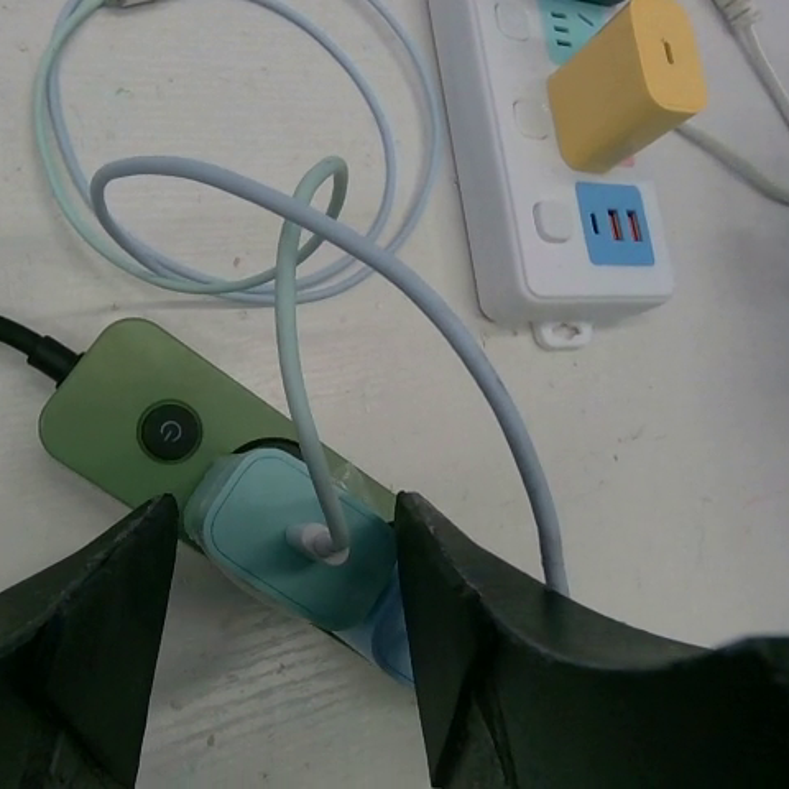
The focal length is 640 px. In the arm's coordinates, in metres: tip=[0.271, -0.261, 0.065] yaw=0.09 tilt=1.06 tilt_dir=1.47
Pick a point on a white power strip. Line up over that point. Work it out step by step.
White power strip: at (566, 242)
Going straight down, the gripper lands at: (287, 505)
Error right in the image ≈ 0.115 m
Error up in the image ≈ 0.097 m
Image right, in the arm's axes = (cos(yaw), sin(yaw)) = (cos(0.09), sin(0.09)) = (0.996, 0.090)
Image up, in the arm's axes = (-sin(yaw), cos(yaw)) = (-0.090, 0.996)
Move = error right × image right + error up × image up = 0.115 × (0.996, 0.090) + 0.097 × (-0.090, 0.996) = (0.106, 0.107) m
New position = tip + move = (0.271, -0.261) + (0.106, 0.107) = (0.377, -0.154) m
Distance to move = √(0.106² + 0.107²) = 0.151 m
Already lined up (within 0.02 m)? 0.151 ≥ 0.02, so no
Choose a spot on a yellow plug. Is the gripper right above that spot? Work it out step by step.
Yellow plug: at (632, 86)
Going straight down, the gripper lands at: (287, 505)
Error right in the image ≈ 0.117 m
Error up in the image ≈ 0.137 m
Image right, in the arm's axes = (cos(yaw), sin(yaw)) = (cos(0.09), sin(0.09)) = (0.996, 0.090)
Image up, in the arm's axes = (-sin(yaw), cos(yaw)) = (-0.090, 0.996)
Move = error right × image right + error up × image up = 0.117 × (0.996, 0.090) + 0.137 × (-0.090, 0.996) = (0.104, 0.147) m
New position = tip + move = (0.271, -0.261) + (0.104, 0.147) = (0.375, -0.114) m
Distance to move = √(0.104² + 0.147²) = 0.180 m
Lined up (within 0.02 m)? 0.180 ≥ 0.02, so no
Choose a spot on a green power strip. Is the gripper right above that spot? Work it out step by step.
Green power strip: at (142, 418)
Going straight down, the gripper lands at: (287, 505)
Error right in the image ≈ -0.031 m
Error up in the image ≈ 0.024 m
Image right, in the arm's axes = (cos(yaw), sin(yaw)) = (cos(0.09), sin(0.09)) = (0.996, 0.090)
Image up, in the arm's axes = (-sin(yaw), cos(yaw)) = (-0.090, 0.996)
Move = error right × image right + error up × image up = -0.031 × (0.996, 0.090) + 0.024 × (-0.090, 0.996) = (-0.033, 0.021) m
New position = tip + move = (0.271, -0.261) + (-0.033, 0.021) = (0.238, -0.240) m
Distance to move = √((-0.033)² + 0.021²) = 0.039 m
Lined up (within 0.02 m)? 0.039 ≥ 0.02, so no
